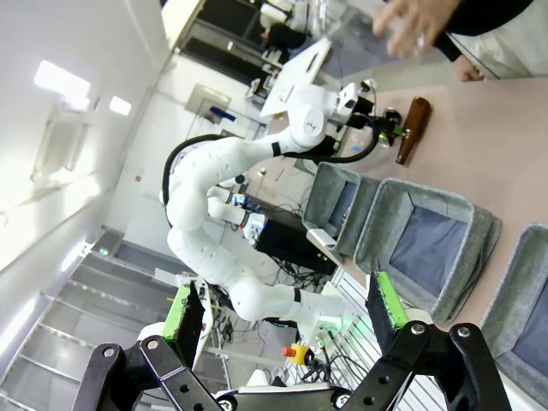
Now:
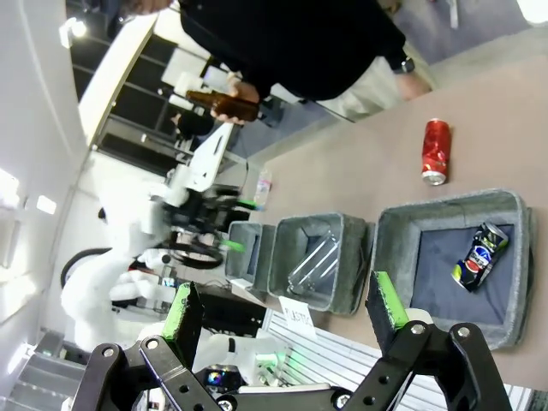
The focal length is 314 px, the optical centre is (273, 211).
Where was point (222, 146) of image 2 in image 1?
[316, 65]
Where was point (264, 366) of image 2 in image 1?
[325, 328]
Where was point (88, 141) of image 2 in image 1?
[171, 44]
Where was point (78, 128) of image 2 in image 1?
[160, 31]
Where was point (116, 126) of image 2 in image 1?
[202, 31]
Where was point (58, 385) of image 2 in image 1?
[109, 286]
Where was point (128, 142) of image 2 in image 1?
[214, 48]
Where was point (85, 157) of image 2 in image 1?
[166, 60]
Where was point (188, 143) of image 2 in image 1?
[277, 54]
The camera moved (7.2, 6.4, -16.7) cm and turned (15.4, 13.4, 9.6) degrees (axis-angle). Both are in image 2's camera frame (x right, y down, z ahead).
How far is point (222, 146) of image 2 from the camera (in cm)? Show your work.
Same point in image 1: (316, 65)
Lens distortion: too large to triangulate
Depth by eye ≈ 228.3 cm
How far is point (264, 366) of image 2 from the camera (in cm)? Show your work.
Same point in image 1: (325, 328)
Lens distortion: too large to triangulate
Depth by eye ≈ 102.7 cm
